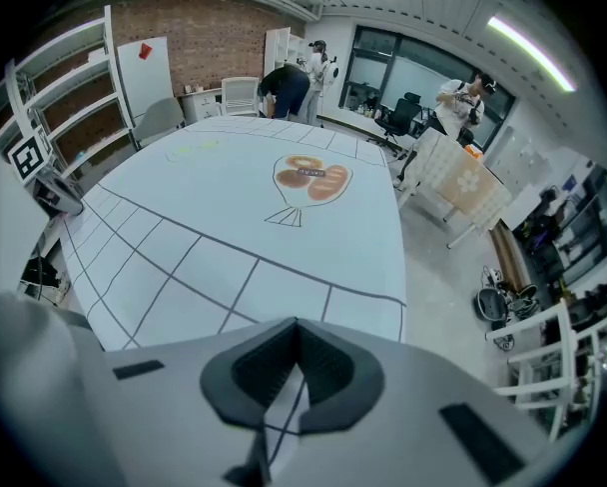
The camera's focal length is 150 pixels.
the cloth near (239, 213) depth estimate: 6.1 inches.
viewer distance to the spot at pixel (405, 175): 40.3 inches.
